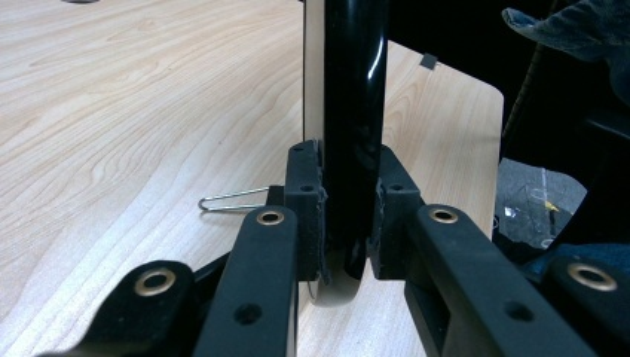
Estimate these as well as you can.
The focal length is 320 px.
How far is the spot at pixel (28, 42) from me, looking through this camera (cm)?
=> Approximately 30.0 centimeters
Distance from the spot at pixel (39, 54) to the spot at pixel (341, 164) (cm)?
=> Approximately 34.8 centimeters
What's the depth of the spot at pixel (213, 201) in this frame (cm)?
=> Approximately 22.9 centimeters
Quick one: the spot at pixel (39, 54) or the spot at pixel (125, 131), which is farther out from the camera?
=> The spot at pixel (39, 54)
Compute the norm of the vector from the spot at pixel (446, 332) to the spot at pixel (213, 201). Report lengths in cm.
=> Approximately 19.0 centimeters
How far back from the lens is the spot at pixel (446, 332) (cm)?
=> Approximately 6.8 centimeters
